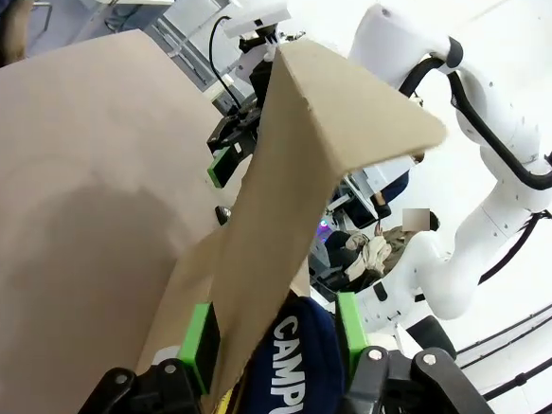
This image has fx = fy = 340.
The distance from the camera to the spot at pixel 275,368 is 0.32 meters.
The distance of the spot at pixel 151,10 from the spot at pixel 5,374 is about 2.82 meters.
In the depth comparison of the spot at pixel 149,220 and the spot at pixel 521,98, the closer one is the spot at pixel 149,220.
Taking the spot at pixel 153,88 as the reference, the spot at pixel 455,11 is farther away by 2.49 meters.
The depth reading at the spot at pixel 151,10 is 2.29 meters.
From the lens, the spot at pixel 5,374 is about 0.15 meters away.
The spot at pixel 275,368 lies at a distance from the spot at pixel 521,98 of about 4.58 meters.
